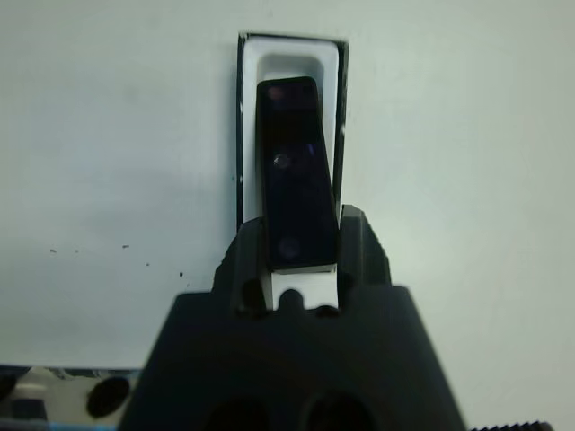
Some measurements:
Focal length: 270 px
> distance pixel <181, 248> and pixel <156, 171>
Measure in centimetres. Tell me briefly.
They're about 4 centimetres apart.
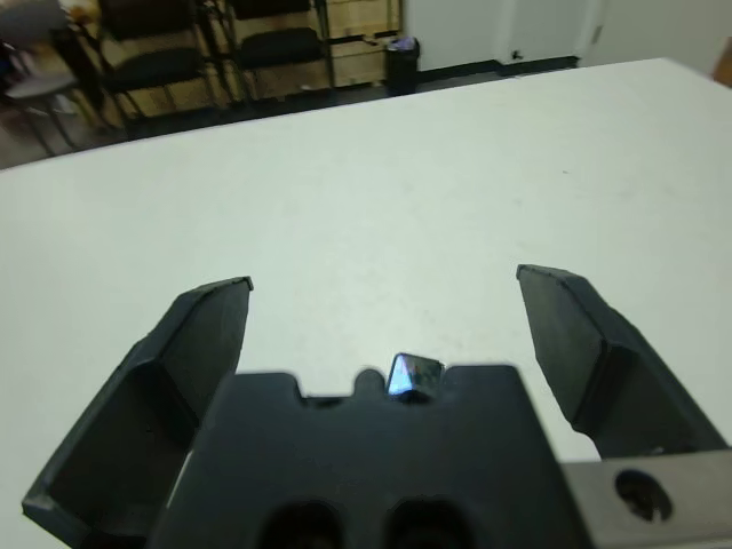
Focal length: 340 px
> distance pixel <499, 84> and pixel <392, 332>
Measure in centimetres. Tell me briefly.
They're about 41 centimetres apart.
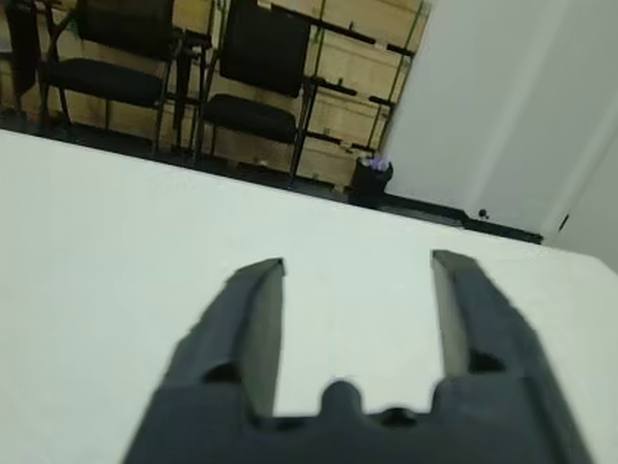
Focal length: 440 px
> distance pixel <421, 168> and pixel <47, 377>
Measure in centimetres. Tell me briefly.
They're about 250 centimetres apart.
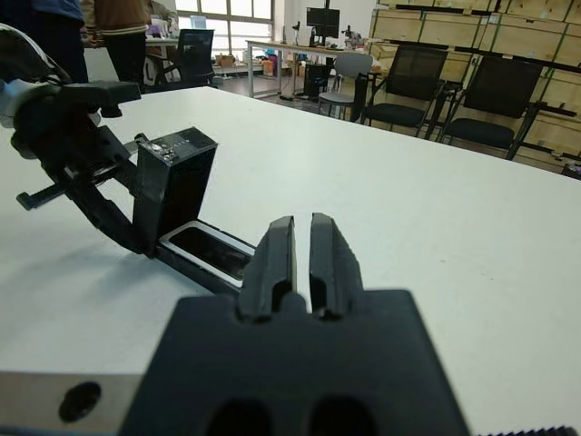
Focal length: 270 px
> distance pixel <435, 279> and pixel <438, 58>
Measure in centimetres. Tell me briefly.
They're about 242 centimetres apart.
